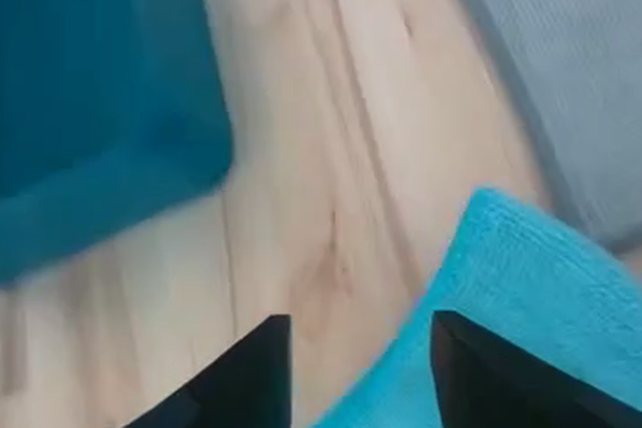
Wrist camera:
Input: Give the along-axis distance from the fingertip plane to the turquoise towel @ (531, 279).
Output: 0.045 meters.
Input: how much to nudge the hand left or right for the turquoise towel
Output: Right 0.051 meters.
